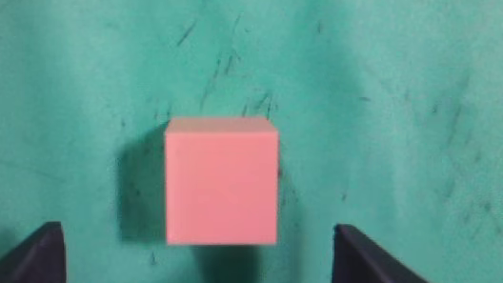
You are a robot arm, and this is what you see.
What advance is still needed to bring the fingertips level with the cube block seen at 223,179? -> 0.7 cm
